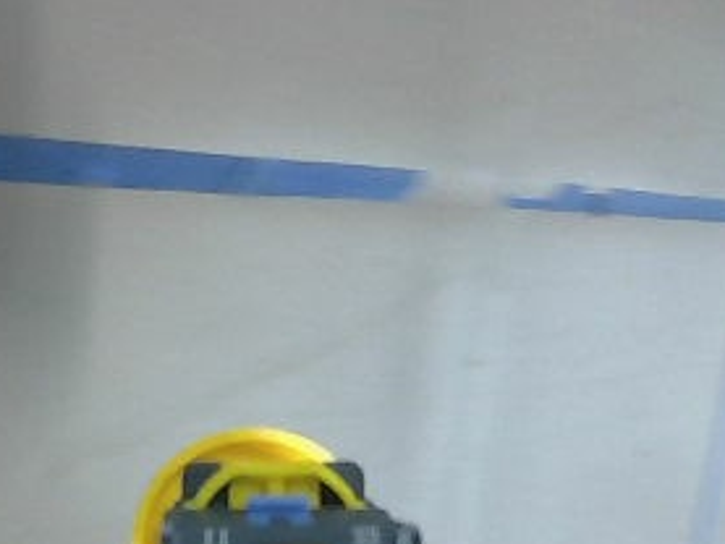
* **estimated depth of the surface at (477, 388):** 17.4 in
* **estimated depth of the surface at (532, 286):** 18.2 in
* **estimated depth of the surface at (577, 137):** 18.5 in
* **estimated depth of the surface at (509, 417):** 18.3 in
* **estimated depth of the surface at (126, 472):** 12.0 in
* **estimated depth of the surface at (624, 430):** 21.7 in
